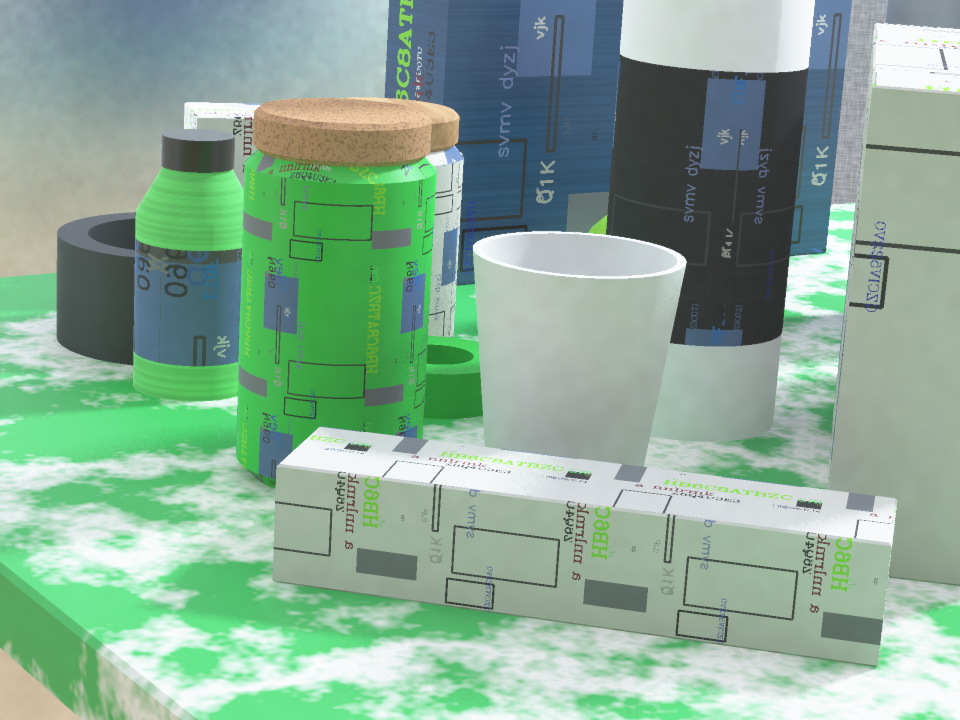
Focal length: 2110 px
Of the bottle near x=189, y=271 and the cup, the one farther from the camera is the bottle.
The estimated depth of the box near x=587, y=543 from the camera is 65.0 centimeters.
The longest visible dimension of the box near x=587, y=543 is 19.2 centimeters.
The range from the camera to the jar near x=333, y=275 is 73.4 centimeters.
